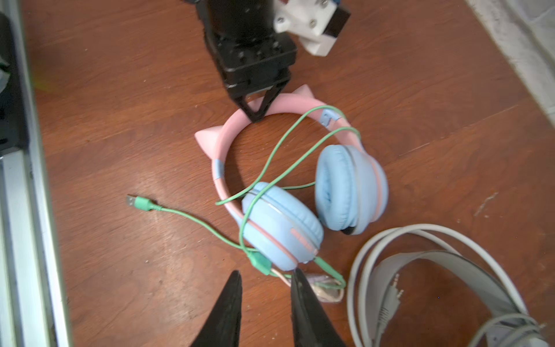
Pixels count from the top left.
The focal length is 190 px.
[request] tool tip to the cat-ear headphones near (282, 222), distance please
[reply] The gap is 0.077 meters.
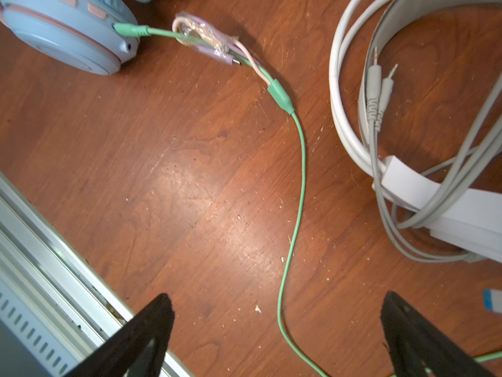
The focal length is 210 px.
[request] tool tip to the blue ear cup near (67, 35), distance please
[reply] The gap is 0.228 meters.
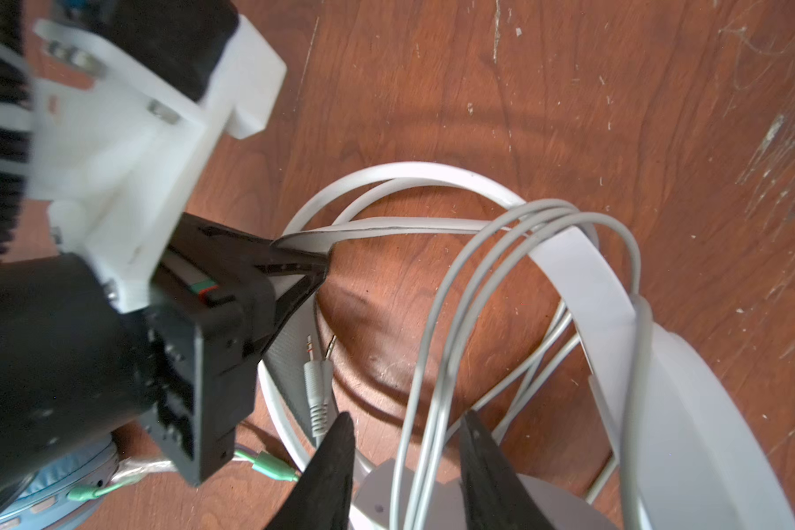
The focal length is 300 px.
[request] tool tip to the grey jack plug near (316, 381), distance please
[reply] The gap is 0.084 meters.
